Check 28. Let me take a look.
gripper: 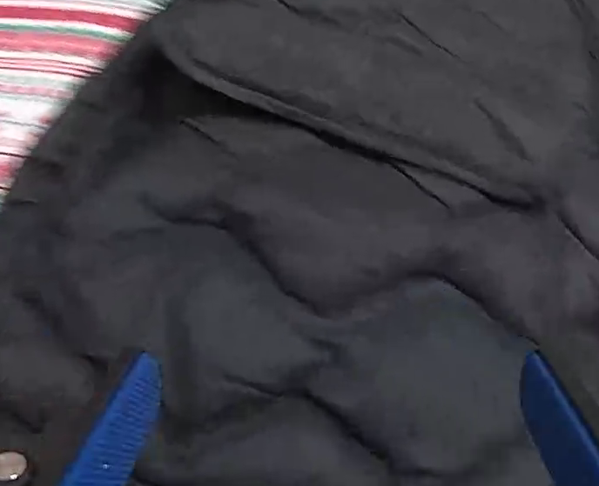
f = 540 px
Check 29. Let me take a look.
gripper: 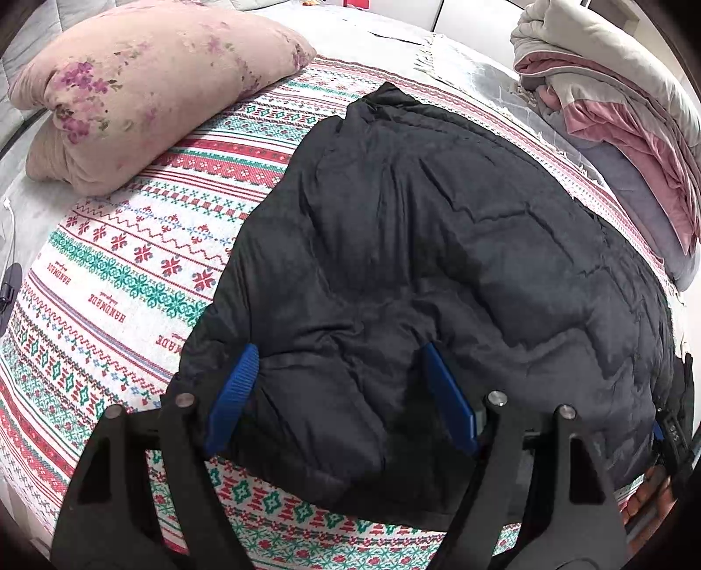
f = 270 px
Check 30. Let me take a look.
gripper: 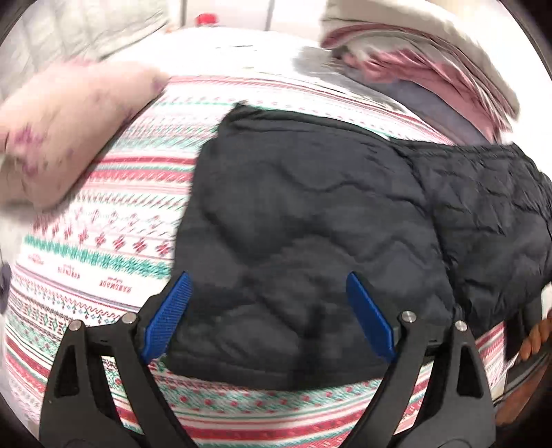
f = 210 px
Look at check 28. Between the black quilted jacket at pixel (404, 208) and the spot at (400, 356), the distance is 5.7 centimeters.
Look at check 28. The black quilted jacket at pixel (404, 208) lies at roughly 19.5 centimeters from the camera.
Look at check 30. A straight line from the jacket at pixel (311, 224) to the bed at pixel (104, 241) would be 24.1 centimeters long.
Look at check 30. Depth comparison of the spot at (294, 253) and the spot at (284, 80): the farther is the spot at (284, 80).
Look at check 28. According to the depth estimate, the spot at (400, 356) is 16.8 centimeters from the camera.
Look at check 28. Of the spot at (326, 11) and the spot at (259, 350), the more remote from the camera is the spot at (326, 11).
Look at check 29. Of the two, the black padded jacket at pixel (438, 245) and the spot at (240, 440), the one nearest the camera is the spot at (240, 440).
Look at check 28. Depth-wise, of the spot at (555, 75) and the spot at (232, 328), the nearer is the spot at (232, 328).
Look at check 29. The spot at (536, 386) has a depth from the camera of 9.8 centimeters.
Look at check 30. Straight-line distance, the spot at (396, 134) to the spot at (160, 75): 54.4 centimeters.
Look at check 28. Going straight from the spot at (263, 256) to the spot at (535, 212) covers 11.7 centimeters.
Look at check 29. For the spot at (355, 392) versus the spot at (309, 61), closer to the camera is the spot at (355, 392).
